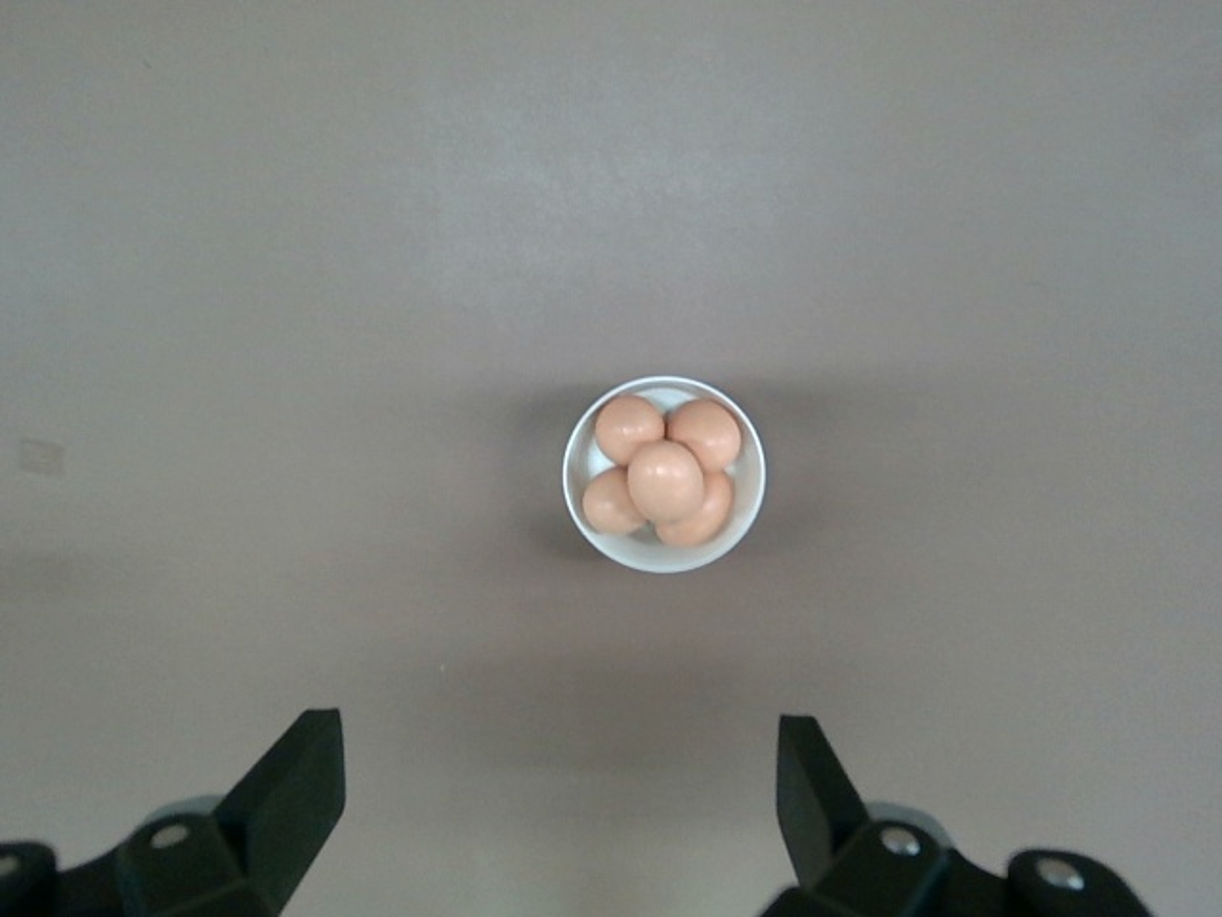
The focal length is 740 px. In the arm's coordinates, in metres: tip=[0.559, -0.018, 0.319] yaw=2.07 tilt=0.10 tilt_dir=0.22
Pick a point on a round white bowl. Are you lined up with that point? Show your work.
Round white bowl: pixel (571, 478)
Spot straight below the gripper: (606, 460)
Offset right in the picture: about -0.021 m
Offset up in the picture: about -0.014 m
Picture right, in the arm's axes = (cos(yaw), sin(yaw)) = (cos(2.07), sin(2.07)) = (-0.479, 0.878)
Picture up, in the arm's axes = (-sin(yaw), cos(yaw)) = (-0.878, -0.479)
Move = offset right * picture right + offset up * picture up = -0.021 * (-0.479, 0.878) + (-0.014) * (-0.878, -0.479) = (0.022, -0.012) m
New position = tip + move = (0.559, -0.018) + (0.022, -0.012) = (0.581, -0.030) m
Length of the move = sqrt(0.022^2 + (-0.012)^2) = 0.025 m
Lined up (within 0.02 m)? 0.025 >= 0.02, so no
